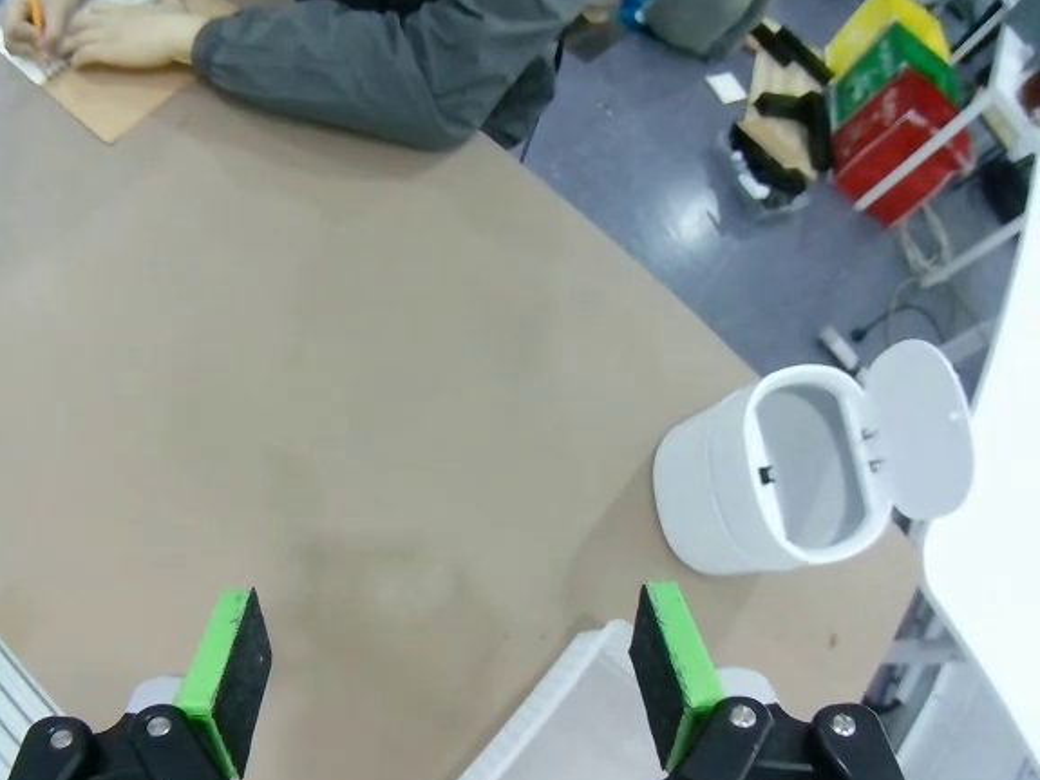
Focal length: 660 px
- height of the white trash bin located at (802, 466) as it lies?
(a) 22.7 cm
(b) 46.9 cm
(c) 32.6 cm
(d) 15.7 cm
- a
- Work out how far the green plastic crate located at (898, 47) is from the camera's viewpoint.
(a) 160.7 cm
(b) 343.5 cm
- a
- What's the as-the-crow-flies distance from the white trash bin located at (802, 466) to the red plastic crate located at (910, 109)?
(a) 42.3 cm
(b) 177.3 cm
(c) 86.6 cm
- b
